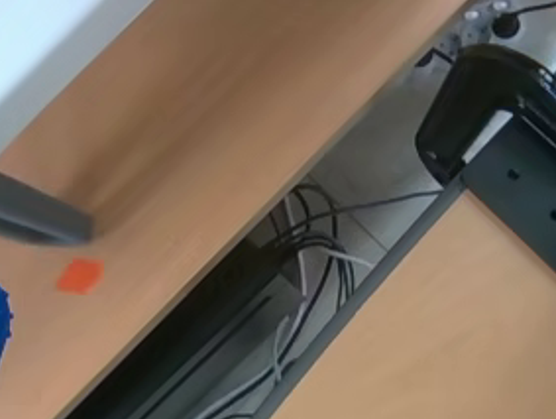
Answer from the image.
[request] What is the direct line distance between point (142, 170) and point (374, 321), in inches? Round it. Tell me briefly.
[reply] 6 inches
[request] Find the difference in distance from the camera, point (142, 170) versus point (36, 67). Answer in inches. Round it. Answer in a sentence.
[reply] My estimate is 9 inches.
[request] nearer the camera? point (317, 211) or point (112, 227)
Answer in a sentence.
[reply] Point (112, 227) sits closer.
[request] Along the viewing direction, how far away is point (150, 115), in inches? Round it. Answer in a sentence.
[reply] It's about 18 inches away.
[request] How far does point (317, 211) sit from point (22, 412), in inches? Round it. Tell me briefly.
[reply] Around 27 inches.
